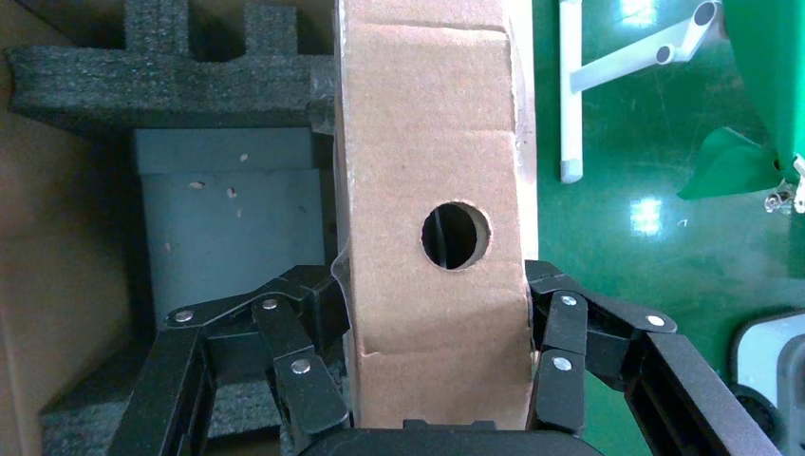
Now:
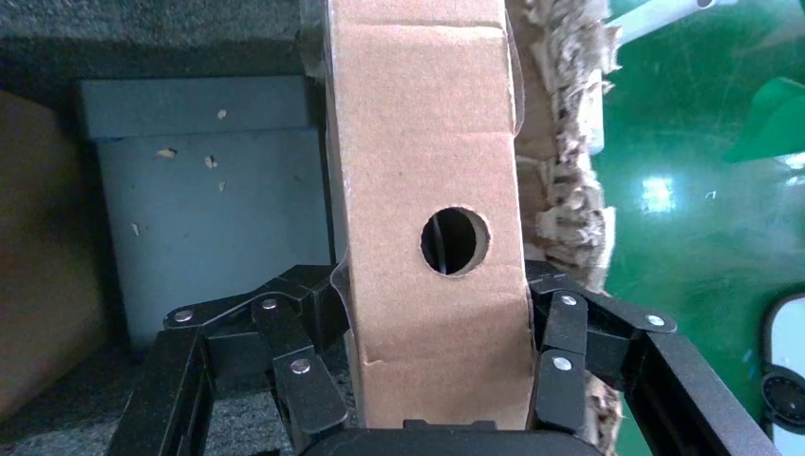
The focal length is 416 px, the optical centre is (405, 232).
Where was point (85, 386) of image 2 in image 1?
[125, 372]
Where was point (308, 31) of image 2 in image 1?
[317, 102]
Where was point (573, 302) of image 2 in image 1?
on the gripper
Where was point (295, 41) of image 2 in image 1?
[306, 109]
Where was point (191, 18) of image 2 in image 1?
[228, 90]
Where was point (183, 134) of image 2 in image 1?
[211, 171]
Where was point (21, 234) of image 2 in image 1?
[81, 248]
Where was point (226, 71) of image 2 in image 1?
[249, 125]
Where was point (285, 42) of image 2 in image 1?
[298, 110]
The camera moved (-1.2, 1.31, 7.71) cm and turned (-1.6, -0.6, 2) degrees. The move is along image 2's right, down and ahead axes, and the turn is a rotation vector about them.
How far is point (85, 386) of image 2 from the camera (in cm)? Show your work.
In image 1: (125, 372)
Lens distortion: small
With the camera's turn undone = (125, 372) rotated by (1.6, 0.6, -2) degrees = (139, 368)
Parallax in x = 139 − 85 = 54 px
Pixels from centre = 139 − 405 = -266 px
Depth = (focal length × move right − pixels from centre × move ahead) ÷ parallax = (416 × (-1.2) − (-266) × 7.71) ÷ 54 = (-499.2 − (-2050.86)) ÷ 54 = 1551.66 ÷ 54 = 28.7 cm
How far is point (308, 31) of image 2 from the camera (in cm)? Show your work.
In image 1: (317, 102)
Lens distortion: small
With the camera's turn undone = (317, 102) rotated by (1.6, 0.6, -2) degrees = (316, 93)
Parallax in y = 93 − 31 = 62 px
Pixels from centre = 93 − 232 = -139 px
Depth = (focal length × move down − pixels from centre × move ahead) ÷ parallax = (416 × 1.31 − (-139) × 7.71) ÷ 62 = (544.96 − (-1071.69)) ÷ 62 = 1616.65 ÷ 62 = 26.1 cm
